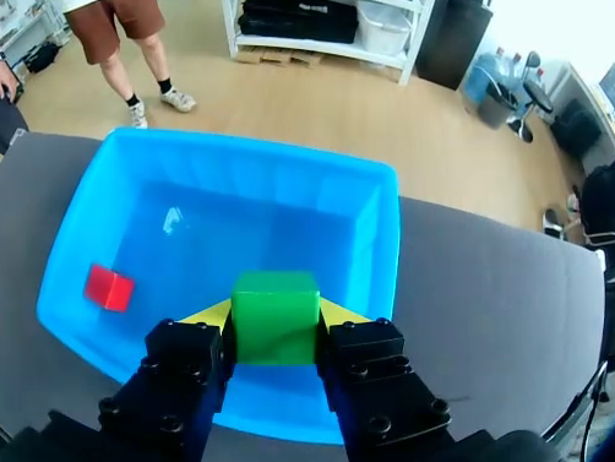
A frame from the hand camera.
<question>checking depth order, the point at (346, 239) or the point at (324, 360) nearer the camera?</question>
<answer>The point at (324, 360)</answer>
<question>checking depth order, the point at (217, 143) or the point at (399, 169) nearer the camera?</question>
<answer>The point at (217, 143)</answer>
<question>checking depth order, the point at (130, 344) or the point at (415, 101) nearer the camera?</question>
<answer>The point at (130, 344)</answer>
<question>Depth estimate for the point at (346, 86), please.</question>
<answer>1.265 m</answer>
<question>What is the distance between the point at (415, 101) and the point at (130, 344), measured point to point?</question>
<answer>1.594 m</answer>
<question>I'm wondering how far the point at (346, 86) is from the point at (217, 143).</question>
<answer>1.357 m</answer>
